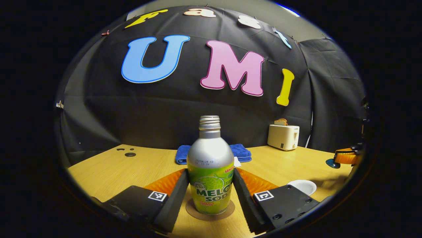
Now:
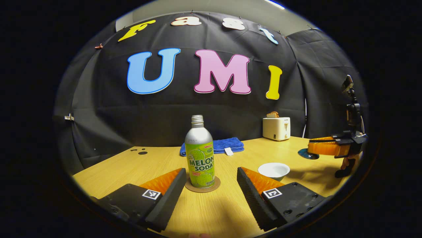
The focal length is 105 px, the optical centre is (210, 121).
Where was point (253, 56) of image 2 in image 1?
[268, 56]
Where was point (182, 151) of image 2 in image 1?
[178, 158]
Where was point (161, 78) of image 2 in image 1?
[162, 66]
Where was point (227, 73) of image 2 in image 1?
[241, 70]
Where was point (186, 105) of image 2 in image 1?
[189, 101]
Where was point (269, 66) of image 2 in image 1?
[283, 70]
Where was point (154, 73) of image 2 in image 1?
[155, 60]
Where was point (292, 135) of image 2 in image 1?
[298, 144]
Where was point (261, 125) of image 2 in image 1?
[267, 131]
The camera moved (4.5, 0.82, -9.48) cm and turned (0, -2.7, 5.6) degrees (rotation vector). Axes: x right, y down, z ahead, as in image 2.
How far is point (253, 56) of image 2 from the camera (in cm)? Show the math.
Match in image 1: (268, 56)
Lens distortion: too large to triangulate
Depth by eye ~ 57.1 cm
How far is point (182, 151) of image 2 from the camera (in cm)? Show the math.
Match in image 1: (178, 158)
Lens distortion: too large to triangulate
Depth by eye ~ 47.1 cm
